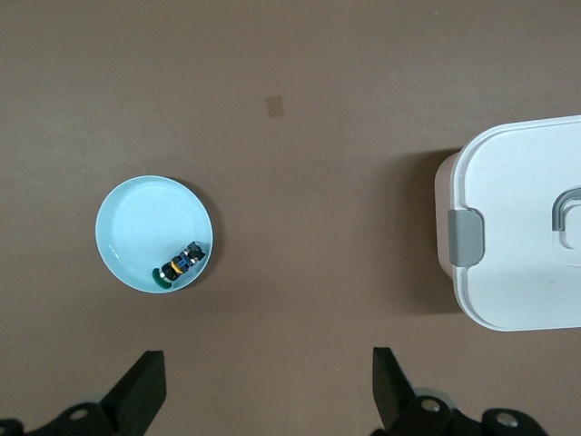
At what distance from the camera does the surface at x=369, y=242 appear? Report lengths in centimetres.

Approximately 55.0 centimetres.

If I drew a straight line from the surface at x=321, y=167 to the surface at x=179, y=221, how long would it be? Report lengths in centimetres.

Best guess: 23.9 centimetres.

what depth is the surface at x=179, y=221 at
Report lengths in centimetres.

About 55.6 centimetres.

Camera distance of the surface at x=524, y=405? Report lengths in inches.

It's 22.6 inches away.

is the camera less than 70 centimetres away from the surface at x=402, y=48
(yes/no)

Yes

